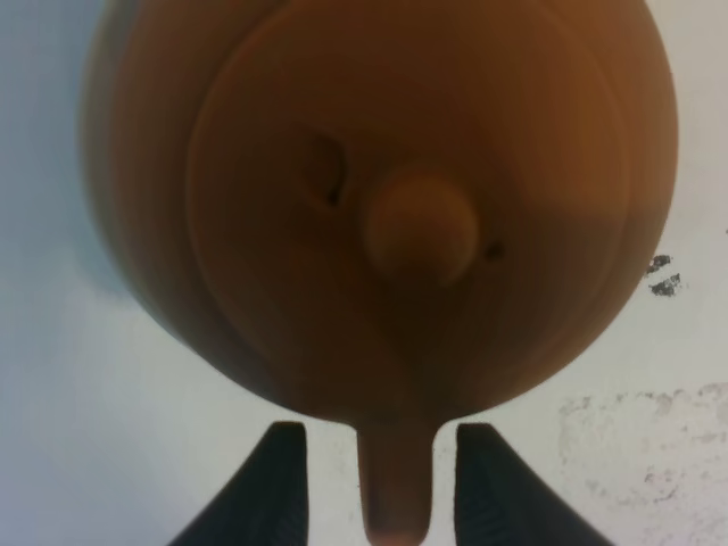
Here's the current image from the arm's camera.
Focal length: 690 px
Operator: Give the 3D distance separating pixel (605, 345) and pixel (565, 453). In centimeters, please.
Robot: 3.1 centimeters
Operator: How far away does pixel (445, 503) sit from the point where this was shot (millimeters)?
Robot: 184 millimeters
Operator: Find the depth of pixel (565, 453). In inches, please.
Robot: 7.2 inches
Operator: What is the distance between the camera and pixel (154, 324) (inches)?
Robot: 6.4 inches
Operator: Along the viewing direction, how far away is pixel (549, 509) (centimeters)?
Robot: 8.3 centimeters
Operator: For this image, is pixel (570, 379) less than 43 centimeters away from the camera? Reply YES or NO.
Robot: YES
